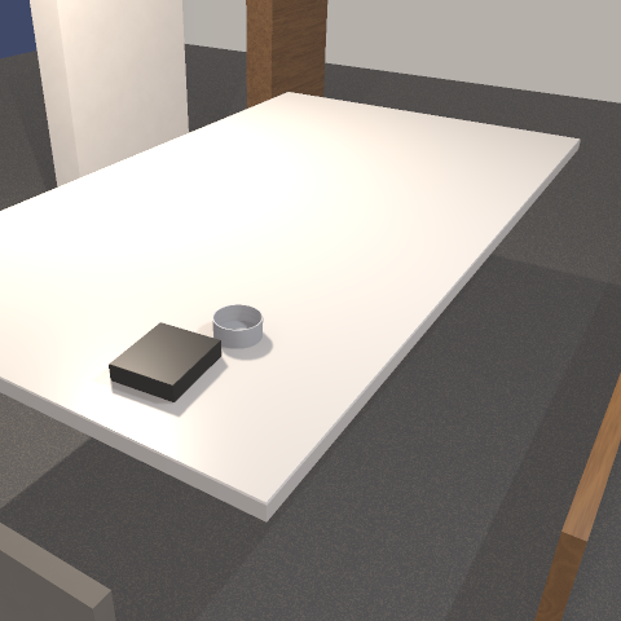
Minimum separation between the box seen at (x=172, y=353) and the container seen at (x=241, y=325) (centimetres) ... 2.3
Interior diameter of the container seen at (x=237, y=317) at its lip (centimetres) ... 7.2
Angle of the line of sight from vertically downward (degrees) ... 59
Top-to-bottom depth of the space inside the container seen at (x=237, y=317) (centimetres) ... 2.8
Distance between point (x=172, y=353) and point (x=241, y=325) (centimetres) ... 14.9
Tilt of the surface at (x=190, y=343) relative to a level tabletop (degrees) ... 0
